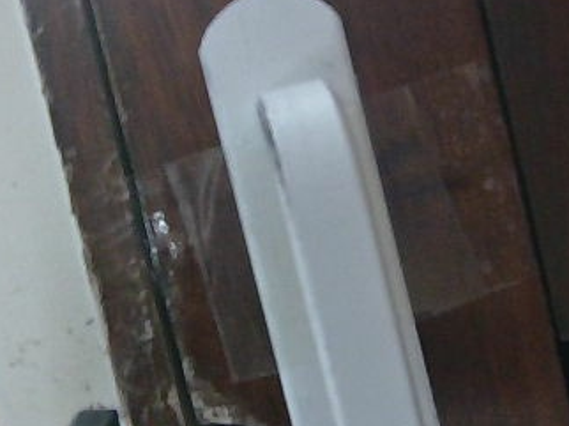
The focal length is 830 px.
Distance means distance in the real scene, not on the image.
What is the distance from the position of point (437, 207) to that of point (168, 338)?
62 millimetres

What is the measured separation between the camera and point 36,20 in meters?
0.169

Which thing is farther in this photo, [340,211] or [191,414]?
[191,414]

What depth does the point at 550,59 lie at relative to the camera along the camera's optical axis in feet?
0.563

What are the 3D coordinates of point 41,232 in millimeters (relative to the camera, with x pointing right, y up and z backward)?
(-51, -4, -177)

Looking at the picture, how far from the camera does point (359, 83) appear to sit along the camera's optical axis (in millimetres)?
170

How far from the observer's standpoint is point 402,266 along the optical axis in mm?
173

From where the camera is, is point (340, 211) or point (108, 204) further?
point (108, 204)

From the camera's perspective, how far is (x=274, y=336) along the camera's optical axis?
165 millimetres

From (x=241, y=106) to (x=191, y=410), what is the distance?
63 millimetres

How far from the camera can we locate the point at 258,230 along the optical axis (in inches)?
6.43

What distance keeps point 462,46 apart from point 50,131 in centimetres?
8.8

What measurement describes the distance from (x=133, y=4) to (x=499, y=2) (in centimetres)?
7.5

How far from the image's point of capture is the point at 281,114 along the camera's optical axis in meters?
0.141

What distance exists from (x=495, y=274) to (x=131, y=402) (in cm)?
8.0

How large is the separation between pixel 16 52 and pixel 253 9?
2.02 inches

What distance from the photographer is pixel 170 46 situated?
169 mm

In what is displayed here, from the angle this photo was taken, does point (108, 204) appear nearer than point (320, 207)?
No

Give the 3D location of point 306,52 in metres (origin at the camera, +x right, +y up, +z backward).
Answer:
(0.004, 0.032, -0.164)

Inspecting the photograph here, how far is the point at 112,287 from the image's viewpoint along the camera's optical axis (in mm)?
170

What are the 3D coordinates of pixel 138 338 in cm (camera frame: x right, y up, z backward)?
(-3.0, -2.6, -17.1)
